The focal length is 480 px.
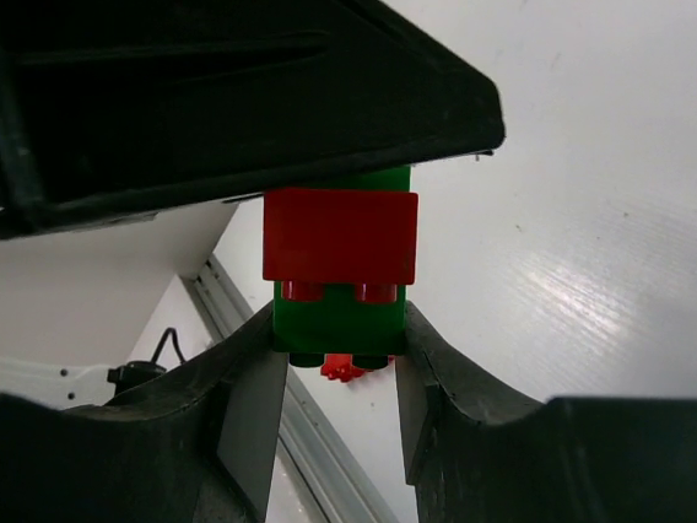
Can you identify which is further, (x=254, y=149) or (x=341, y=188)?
(x=341, y=188)

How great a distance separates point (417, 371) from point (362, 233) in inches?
1.15

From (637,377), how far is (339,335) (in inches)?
9.88

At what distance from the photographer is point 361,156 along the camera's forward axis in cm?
8.6

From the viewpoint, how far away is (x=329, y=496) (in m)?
0.432

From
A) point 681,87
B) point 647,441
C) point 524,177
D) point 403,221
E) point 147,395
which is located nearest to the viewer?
point 647,441

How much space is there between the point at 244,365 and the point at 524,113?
15.09 inches

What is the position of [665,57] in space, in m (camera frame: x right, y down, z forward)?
(0.228, -0.147, 0.333)

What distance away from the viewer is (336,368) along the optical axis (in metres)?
0.425

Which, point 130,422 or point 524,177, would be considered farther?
point 524,177

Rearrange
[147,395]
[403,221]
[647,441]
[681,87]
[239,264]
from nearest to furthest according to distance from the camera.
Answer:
[647,441] < [147,395] < [403,221] < [681,87] < [239,264]

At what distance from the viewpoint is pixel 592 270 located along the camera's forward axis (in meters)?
0.324

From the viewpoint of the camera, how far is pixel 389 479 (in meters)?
0.386

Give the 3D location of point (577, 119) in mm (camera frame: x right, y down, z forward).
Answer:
(179, -111, 367)

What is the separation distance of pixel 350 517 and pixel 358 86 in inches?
16.01

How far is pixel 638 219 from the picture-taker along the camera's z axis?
312mm

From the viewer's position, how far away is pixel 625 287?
12.01 inches

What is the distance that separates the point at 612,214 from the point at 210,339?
499mm

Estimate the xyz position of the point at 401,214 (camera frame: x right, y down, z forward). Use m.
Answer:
(0.011, -0.010, 0.098)

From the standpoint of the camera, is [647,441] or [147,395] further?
[147,395]

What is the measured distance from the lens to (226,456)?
0.080 metres

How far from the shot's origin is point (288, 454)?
0.486 metres

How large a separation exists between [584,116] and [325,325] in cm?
33.8
